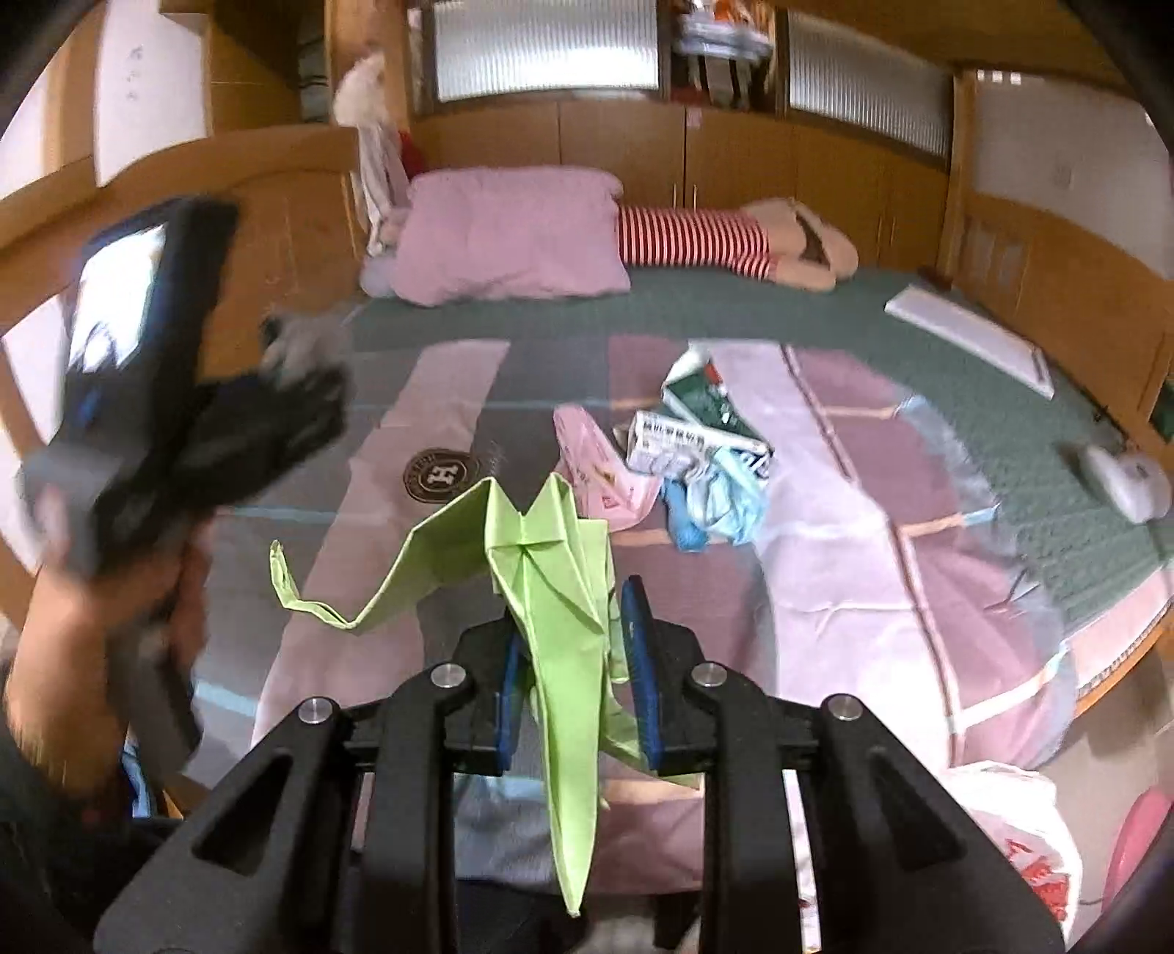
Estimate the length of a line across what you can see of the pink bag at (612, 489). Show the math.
Actual span ≈ 10.1 cm
Endpoints: (556, 436), (643, 519)
Span in pixels = √((643 - 556)² + (519 - 436)²) = 120 px
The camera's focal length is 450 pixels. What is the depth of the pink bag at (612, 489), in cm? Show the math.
Depth = focal length · actual span / span in pixels = 450 · 10.1 / 120 = 37.9 cm
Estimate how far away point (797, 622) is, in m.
0.297
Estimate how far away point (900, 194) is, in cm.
106.7
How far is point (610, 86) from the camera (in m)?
1.023
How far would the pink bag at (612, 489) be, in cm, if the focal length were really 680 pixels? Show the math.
Depth = focal length · actual span / span in pixels = 680 · 10.1 / 120 = 57.2 cm
